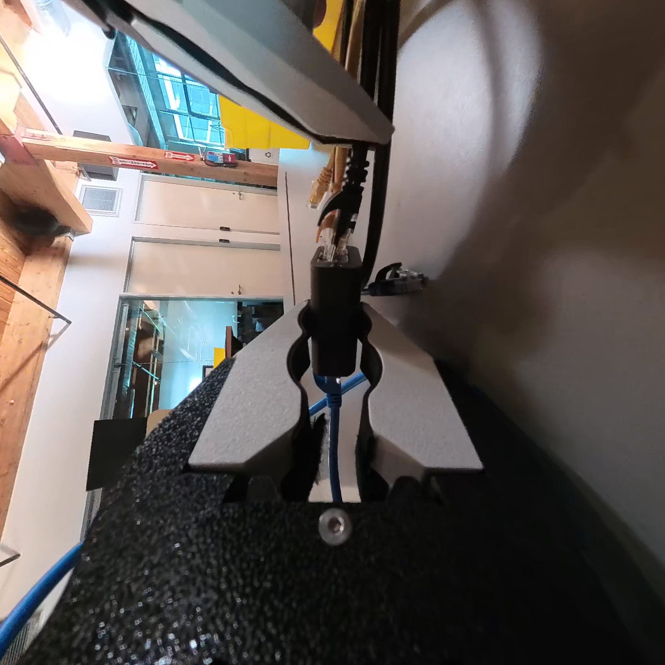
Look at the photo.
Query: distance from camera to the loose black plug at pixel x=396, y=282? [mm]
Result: 131 millimetres
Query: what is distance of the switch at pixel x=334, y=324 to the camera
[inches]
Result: 4.7 inches
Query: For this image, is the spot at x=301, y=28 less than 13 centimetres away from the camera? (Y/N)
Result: Y
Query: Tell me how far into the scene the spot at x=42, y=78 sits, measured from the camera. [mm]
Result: 3378 millimetres
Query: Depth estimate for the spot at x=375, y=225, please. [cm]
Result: 11.6 centimetres
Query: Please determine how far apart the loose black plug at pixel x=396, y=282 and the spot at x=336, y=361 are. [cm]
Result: 4.6 centimetres
